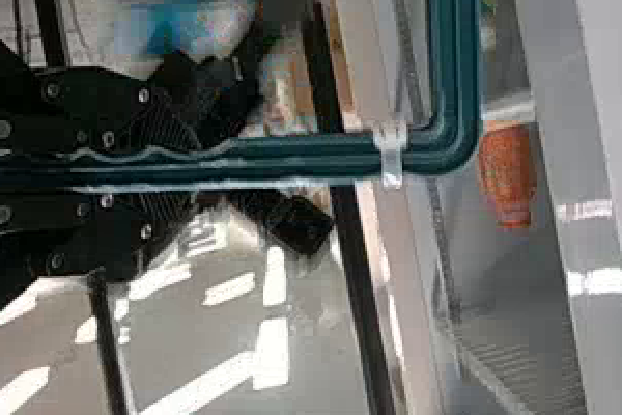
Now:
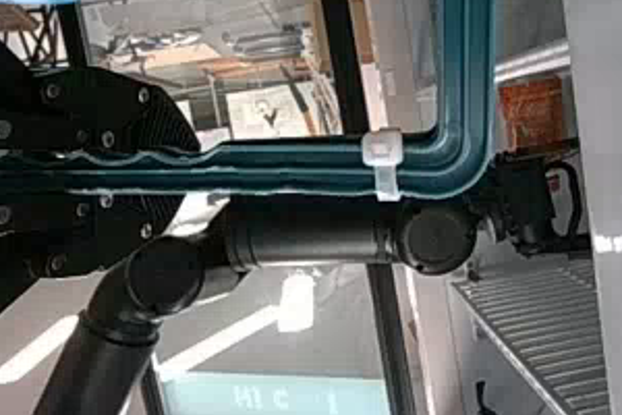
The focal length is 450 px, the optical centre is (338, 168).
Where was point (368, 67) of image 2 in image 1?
[348, 115]
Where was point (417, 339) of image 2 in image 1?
[403, 384]
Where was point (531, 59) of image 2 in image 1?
[503, 113]
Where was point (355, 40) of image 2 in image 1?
[337, 92]
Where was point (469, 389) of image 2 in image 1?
out of view
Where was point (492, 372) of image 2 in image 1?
[476, 408]
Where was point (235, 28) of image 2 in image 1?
hidden
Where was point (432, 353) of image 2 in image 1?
[417, 398]
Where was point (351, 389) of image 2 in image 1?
out of view
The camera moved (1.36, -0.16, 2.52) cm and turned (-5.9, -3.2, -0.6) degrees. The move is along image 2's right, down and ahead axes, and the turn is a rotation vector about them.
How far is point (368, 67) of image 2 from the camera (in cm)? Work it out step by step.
Match in image 1: (348, 115)
Lens distortion: small
Corrected for the turn = (348, 115) rotated by (5.9, 3.2, 0.6) degrees = (374, 67)
Shift in x = 374 - 368 = 6 px, too small to triangulate
Depth by eye ≈ 67.2 cm
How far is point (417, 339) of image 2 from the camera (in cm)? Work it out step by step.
Match in image 1: (403, 384)
Lens distortion: small
Corrected for the turn = (403, 384) rotated by (5.9, 3.2, 0.6) degrees = (424, 332)
Shift in x = 424 - 417 = 7 px, too small to triangulate
Depth by eye ≈ 70.6 cm
